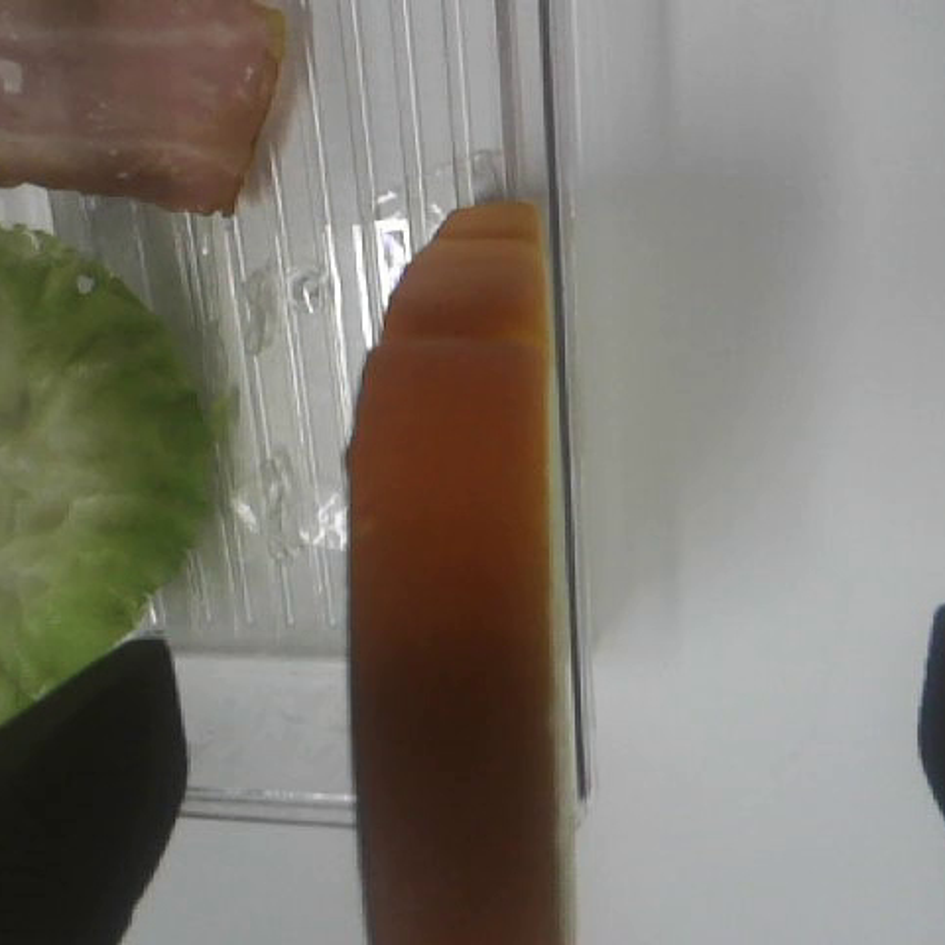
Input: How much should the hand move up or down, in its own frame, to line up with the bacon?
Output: 64 mm up
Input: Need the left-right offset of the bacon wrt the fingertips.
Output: 91 mm left
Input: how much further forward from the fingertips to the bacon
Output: 124 mm
